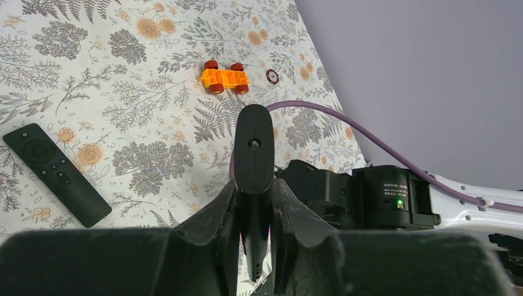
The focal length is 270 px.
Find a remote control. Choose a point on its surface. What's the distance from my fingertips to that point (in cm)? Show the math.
Where the fingertips would meet: pixel (258, 184), depth ≈ 14.9 cm
Remote control: pixel (29, 142), depth ≈ 32.8 cm
Ahead = object depth − fingertip depth = 32.8 − 14.9 = 17.9 cm
Right of the fingertips ≈ -28.9 cm
Down from the fingertips ≈ -3.0 cm
Straight-line distance = √(ahead² + right² + down²) = √(17.9² + (-28.9)² + (-3.0)²) = 34.1 cm
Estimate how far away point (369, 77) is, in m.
0.784
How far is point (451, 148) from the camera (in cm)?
72.0
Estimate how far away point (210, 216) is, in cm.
8.9
